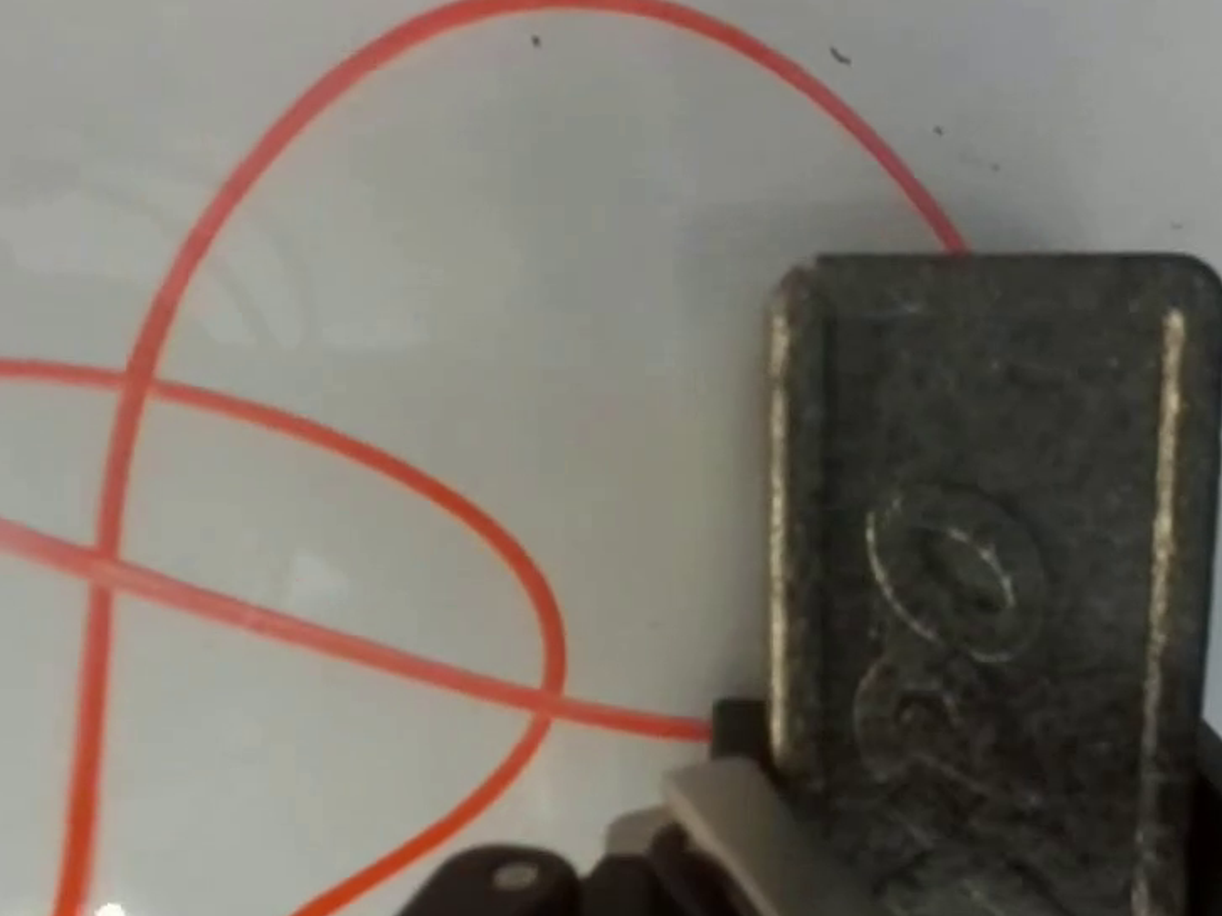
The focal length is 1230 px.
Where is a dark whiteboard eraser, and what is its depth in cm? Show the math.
Position in the image: (994, 496)
Edge pixels: (768, 646), (1204, 653)
Span in pixels = sqrt((1204 - 768)^2 + (653 - 646)^2) = 436 px
Physical span ≈ 4.8 cm
Distance = focal length * physical span / span in pixels = 1230 * 4.8 / 436 = 13.5 cm
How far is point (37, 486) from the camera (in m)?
0.144
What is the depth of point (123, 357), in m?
0.144
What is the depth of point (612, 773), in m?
0.169
